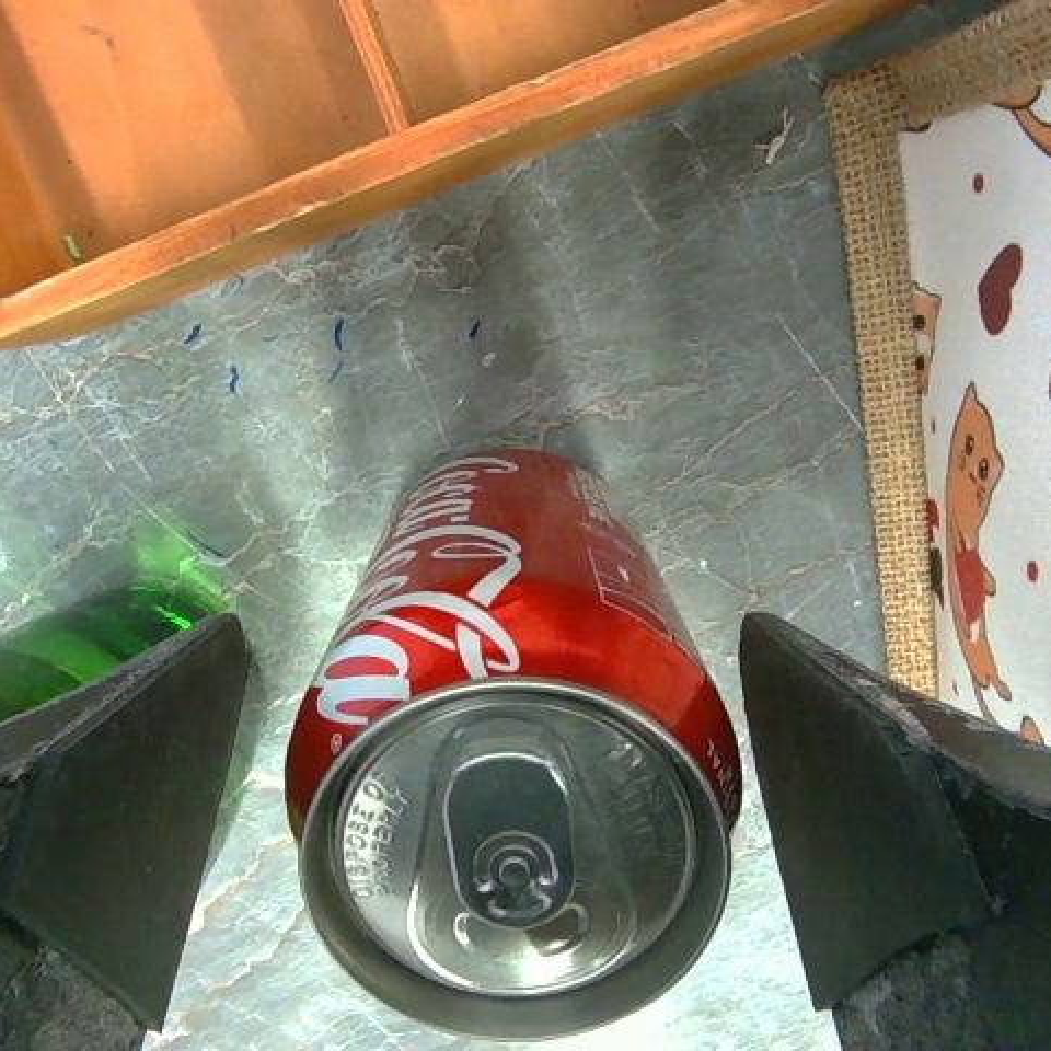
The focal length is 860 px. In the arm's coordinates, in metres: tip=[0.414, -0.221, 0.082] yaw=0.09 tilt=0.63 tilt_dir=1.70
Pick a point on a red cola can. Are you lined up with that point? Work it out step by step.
Red cola can: pixel (515, 771)
Spot straight below the gripper: (487, 633)
Gap right in the picture ≈ 0.005 m
Gap up in the picture ≈ 0.003 m
Picture right, in the arm's axes = (cos(yaw), sin(yaw)) = (cos(0.09), sin(0.09)) = (0.996, 0.090)
Picture up, in the arm's axes = (-sin(yaw), cos(yaw)) = (-0.090, 0.996)
Move = gap right × picture right + gap up × picture up = 0.005 × (0.996, 0.090) + 0.003 × (-0.090, 0.996) = (0.005, 0.003) m
Goal = tip + move = (0.414, -0.221) + (0.005, 0.003) = (0.419, -0.218) m
Distance to move = √(0.005² + 0.003²) = 0.006 m
Lined up (within 0.02 m)? 0.006 < 0.02, so yes
